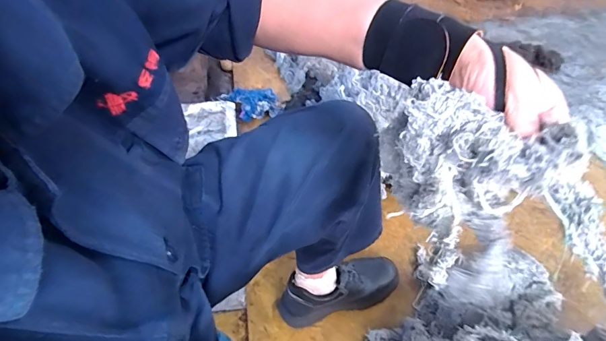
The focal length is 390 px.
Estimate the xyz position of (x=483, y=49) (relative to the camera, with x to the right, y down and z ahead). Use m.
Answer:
(0.134, -0.089, 0.288)

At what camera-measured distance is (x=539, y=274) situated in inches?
31.46

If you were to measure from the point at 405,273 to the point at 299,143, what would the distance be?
532mm

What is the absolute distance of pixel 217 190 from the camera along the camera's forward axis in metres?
0.497

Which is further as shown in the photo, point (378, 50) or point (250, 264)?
point (250, 264)

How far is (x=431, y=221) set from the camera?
0.334 meters

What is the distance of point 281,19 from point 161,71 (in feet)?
0.415

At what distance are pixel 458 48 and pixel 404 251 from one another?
0.708 meters

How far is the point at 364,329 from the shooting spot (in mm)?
803

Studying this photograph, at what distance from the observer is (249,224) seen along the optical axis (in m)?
0.515

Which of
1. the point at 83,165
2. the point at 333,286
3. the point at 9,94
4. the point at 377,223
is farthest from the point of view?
the point at 333,286

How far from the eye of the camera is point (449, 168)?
0.297 m

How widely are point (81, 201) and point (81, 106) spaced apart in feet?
0.202

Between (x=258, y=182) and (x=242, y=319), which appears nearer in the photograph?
(x=258, y=182)

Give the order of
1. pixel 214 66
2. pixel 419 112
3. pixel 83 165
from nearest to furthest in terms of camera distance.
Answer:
1. pixel 83 165
2. pixel 419 112
3. pixel 214 66

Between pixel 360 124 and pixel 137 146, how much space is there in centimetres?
30.6

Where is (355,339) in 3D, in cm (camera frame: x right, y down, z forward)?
(10.7, 34.3, 79.1)

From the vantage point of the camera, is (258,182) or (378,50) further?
(258,182)

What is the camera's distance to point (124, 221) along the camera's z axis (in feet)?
0.893

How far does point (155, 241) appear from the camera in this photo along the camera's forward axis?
0.292 m

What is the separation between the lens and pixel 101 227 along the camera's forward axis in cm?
24.8

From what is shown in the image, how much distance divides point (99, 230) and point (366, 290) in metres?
0.650

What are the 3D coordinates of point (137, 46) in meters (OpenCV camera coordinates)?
(-0.114, -0.085, 0.268)
